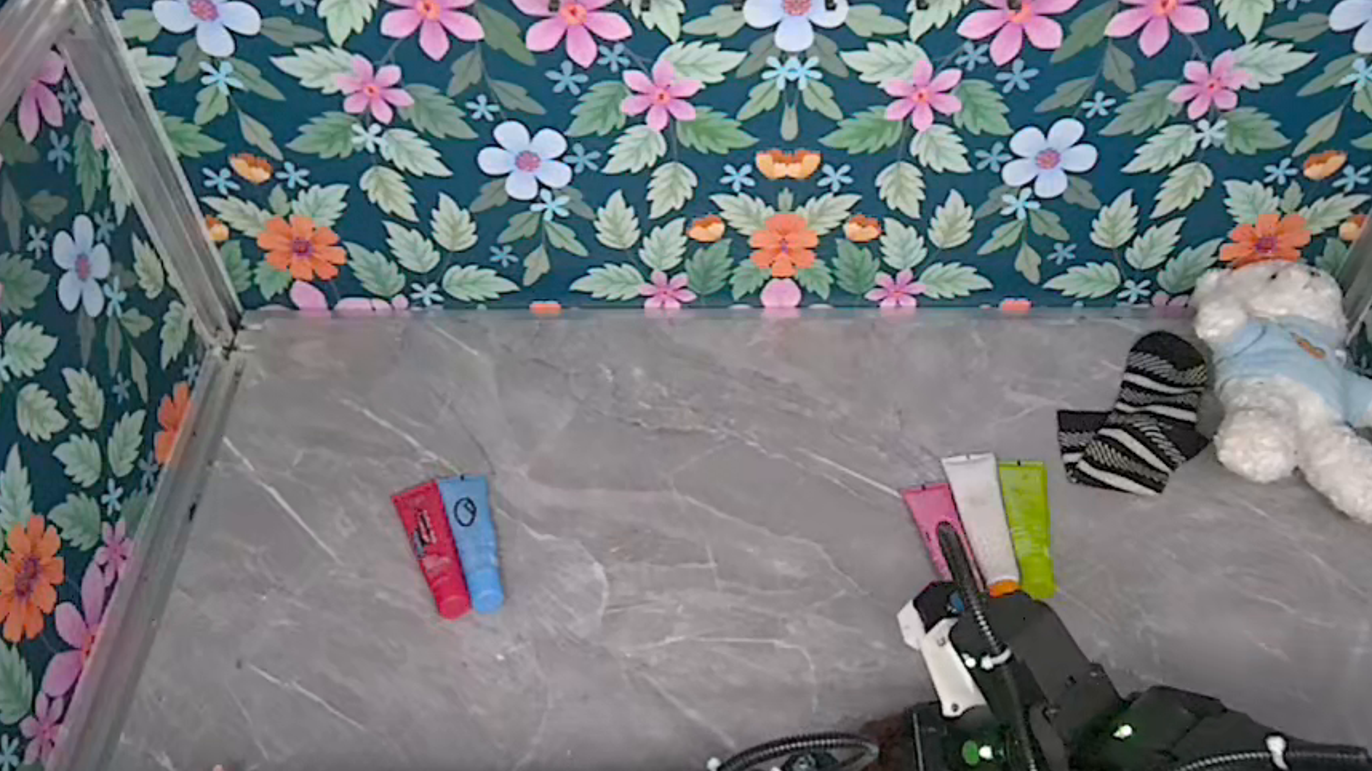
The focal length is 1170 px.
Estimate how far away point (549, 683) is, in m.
0.96
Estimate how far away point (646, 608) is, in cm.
100.9
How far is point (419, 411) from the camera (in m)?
1.15
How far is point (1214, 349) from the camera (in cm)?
109.0
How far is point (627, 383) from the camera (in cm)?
117.0
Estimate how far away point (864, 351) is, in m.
1.21
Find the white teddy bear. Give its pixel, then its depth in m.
(1294, 402), 1.046 m
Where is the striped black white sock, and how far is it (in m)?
(1166, 411), 1.118 m
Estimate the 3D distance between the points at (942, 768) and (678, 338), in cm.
57.0
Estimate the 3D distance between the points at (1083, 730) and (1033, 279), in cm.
65.4
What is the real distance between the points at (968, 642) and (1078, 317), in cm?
65.0
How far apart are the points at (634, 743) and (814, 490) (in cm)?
29.0
